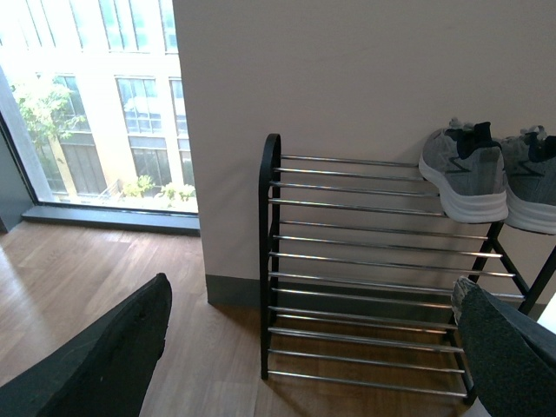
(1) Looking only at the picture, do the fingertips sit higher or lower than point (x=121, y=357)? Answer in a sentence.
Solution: The fingertips are higher in the picture.
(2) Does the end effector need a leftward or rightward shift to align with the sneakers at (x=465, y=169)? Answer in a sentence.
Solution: The answer is right.
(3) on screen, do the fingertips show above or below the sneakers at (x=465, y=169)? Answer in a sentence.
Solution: The fingertips appear below the sneakers at (x=465, y=169) in the frame.
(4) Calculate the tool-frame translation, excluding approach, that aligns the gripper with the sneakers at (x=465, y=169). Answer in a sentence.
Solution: Move 24 cm to the right and 11 cm down.
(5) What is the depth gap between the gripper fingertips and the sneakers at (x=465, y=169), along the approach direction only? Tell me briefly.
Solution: Looks like 35 cm.
